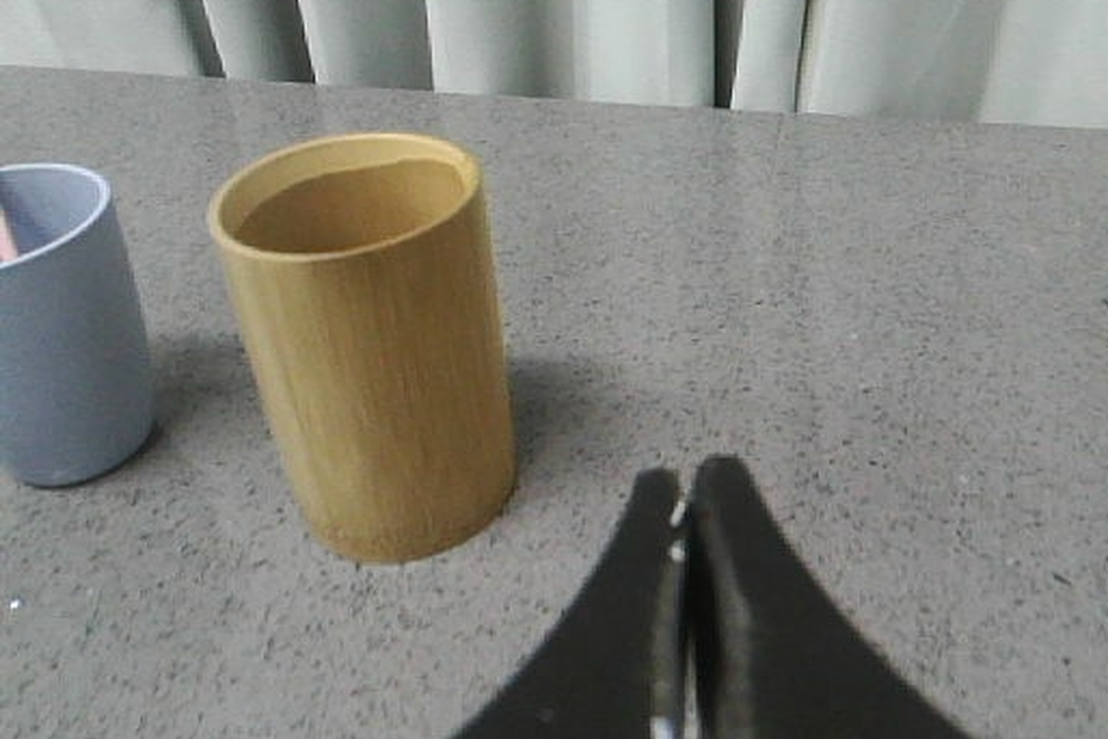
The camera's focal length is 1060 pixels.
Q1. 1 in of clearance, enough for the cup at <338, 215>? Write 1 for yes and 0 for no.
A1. 0

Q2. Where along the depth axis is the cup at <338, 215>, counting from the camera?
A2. 36.6 cm

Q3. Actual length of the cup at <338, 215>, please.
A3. 14.6 cm

